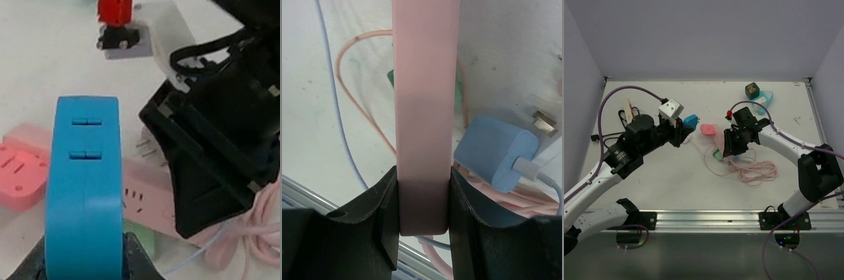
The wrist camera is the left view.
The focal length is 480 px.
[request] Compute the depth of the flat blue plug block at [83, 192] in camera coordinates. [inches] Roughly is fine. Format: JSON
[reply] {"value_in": 4}
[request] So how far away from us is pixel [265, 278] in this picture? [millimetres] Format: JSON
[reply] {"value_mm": 461}
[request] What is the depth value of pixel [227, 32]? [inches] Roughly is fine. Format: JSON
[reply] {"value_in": 24}
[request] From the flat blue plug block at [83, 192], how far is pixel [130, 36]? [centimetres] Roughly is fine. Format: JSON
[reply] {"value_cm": 23}
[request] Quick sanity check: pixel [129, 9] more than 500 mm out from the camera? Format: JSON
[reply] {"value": false}
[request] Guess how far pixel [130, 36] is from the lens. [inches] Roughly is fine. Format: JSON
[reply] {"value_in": 13}
